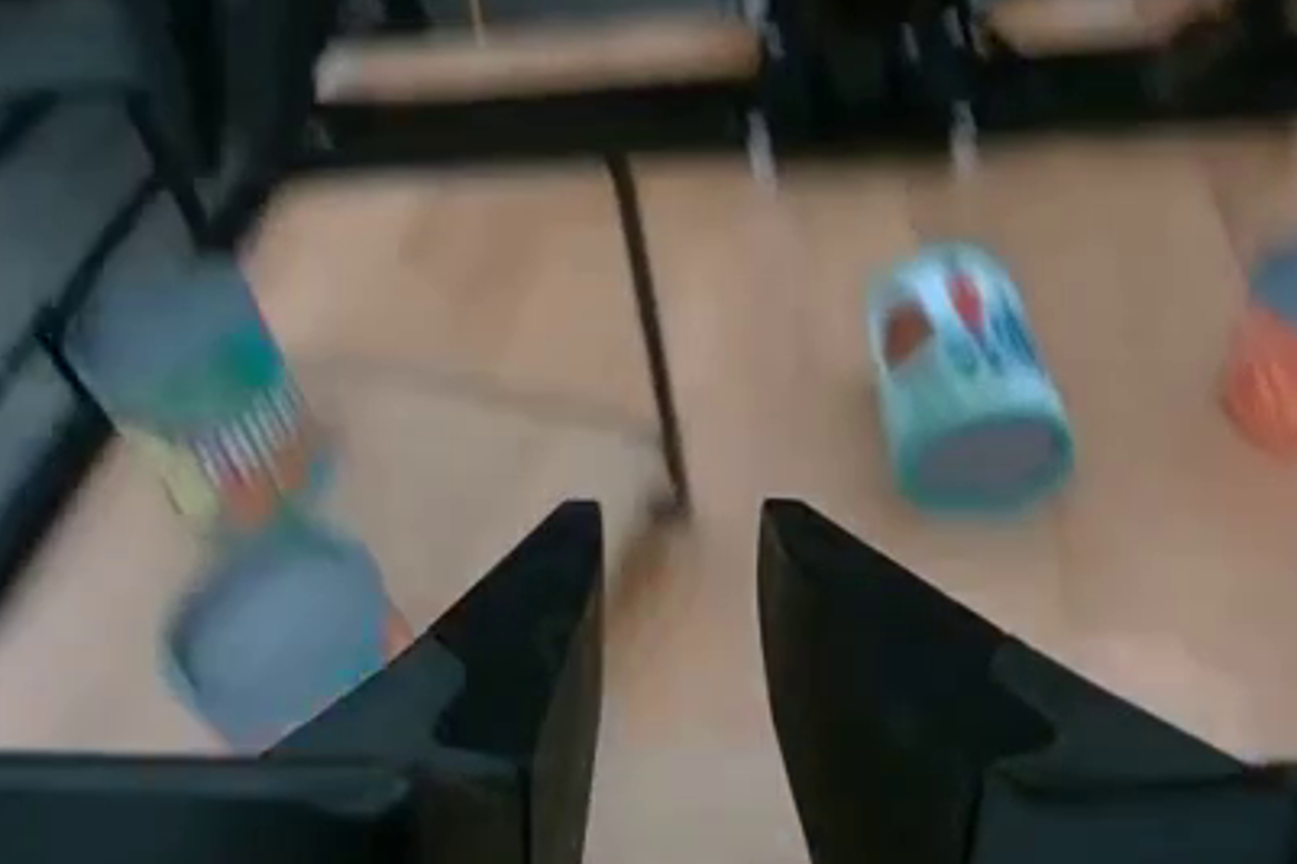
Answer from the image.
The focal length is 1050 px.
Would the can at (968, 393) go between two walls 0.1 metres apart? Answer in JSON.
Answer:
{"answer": true}
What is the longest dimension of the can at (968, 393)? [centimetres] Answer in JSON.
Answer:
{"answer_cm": 10.5}
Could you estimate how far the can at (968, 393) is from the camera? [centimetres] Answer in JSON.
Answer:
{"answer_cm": 35.7}
